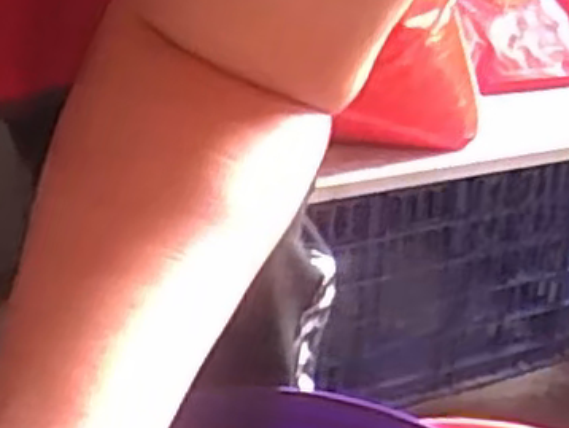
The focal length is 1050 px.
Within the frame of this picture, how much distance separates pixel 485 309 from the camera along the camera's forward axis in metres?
1.126

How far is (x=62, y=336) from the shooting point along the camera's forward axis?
12.96 inches

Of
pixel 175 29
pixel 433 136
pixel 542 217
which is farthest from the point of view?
pixel 542 217

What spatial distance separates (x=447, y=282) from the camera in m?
1.092

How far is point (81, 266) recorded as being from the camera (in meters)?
0.342

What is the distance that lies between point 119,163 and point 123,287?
4.7cm

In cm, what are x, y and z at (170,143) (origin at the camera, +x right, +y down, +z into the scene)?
(-3.8, -2.4, 35.3)

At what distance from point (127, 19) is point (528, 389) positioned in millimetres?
865

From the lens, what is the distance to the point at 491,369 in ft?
3.809

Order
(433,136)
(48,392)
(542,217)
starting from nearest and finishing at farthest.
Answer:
1. (48,392)
2. (433,136)
3. (542,217)

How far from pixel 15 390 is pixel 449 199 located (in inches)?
30.37

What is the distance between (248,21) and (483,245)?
2.515 feet

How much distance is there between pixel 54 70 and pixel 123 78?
0.265ft

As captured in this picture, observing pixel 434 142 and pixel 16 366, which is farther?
pixel 434 142

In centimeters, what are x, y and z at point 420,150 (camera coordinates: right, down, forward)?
(12.8, -6.0, 98.1)

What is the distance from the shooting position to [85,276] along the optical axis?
34.0 centimetres

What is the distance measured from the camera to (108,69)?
380mm

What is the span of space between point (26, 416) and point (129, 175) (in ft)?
0.284

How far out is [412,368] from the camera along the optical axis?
1.124 m

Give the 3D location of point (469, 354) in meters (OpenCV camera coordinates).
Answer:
(0.205, 0.155, 1.152)

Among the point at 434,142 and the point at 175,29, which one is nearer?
the point at 175,29

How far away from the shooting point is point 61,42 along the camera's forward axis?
1.460 feet

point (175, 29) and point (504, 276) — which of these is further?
point (504, 276)
